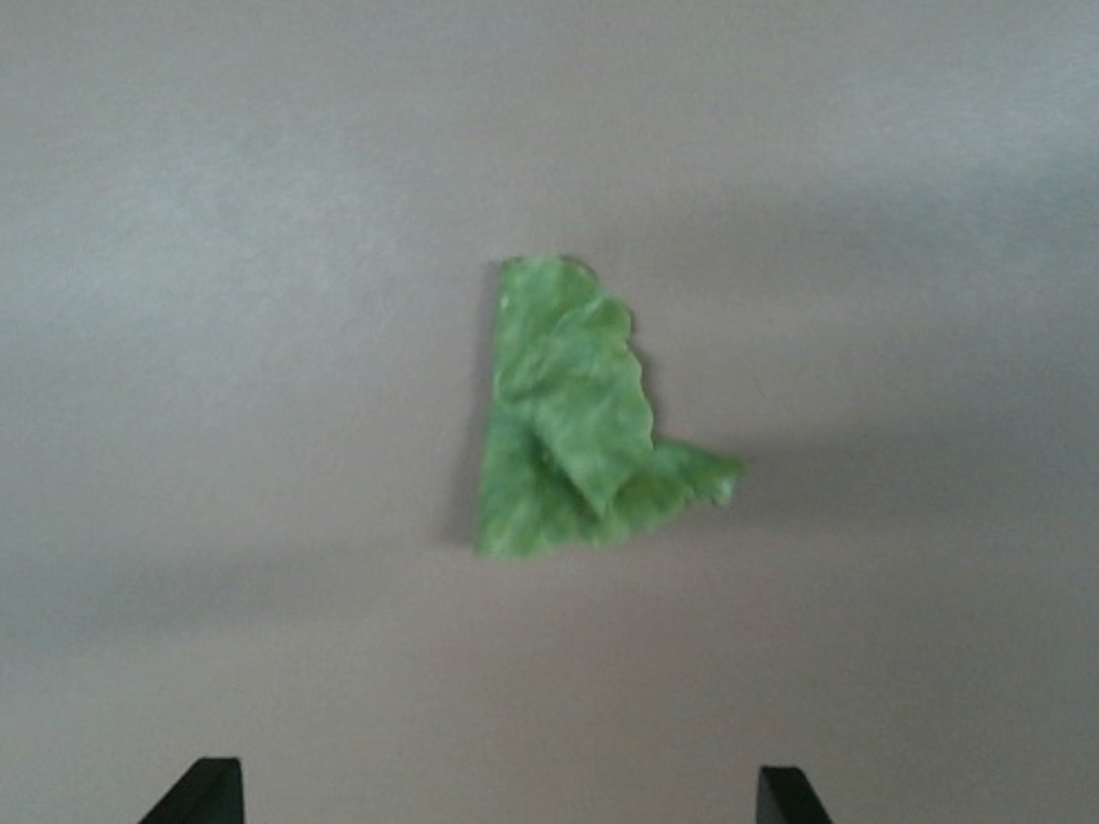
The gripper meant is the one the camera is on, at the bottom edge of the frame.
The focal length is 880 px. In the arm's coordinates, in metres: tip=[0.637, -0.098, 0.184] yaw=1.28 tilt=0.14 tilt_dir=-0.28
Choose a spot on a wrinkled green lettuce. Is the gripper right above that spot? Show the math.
Wrinkled green lettuce: pixel (577, 469)
Going straight down, the gripper lands at: (529, 536)
Error right in the image ≈ 0.019 m
Error up in the image ≈ 0.028 m
Image right, in the arm's axes = (cos(yaw), sin(yaw)) = (cos(1.28), sin(1.28)) = (0.287, 0.958)
Image up, in the arm's axes = (-sin(yaw), cos(yaw)) = (-0.958, 0.287)
Move = error right · image right + error up · image up = 0.019 · (0.287, 0.958) + 0.028 · (-0.958, 0.287) = (-0.021, 0.026) m
New position = tip + move = (0.637, -0.098) + (-0.021, 0.026) = (0.616, -0.072) m
Distance to move = √((-0.021)² + 0.026²) = 0.033 m
Lined up (within 0.02 m)? 0.033 ≥ 0.02, so no
